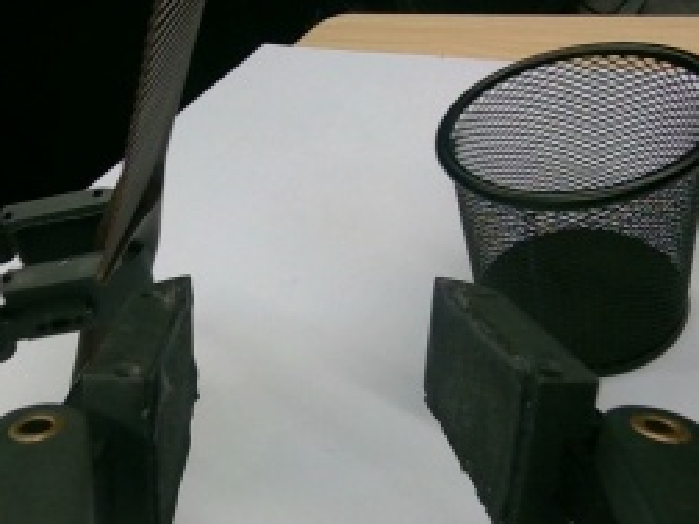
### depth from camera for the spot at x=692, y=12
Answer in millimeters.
That's 1571mm.

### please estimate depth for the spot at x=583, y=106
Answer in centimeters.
I'd say 25.7cm.

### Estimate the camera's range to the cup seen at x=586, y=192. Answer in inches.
7.4in, roughly.

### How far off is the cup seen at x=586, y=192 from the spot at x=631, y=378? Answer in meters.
I'd say 0.100m.

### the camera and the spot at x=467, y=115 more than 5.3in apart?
Yes.

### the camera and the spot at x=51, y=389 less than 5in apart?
No.

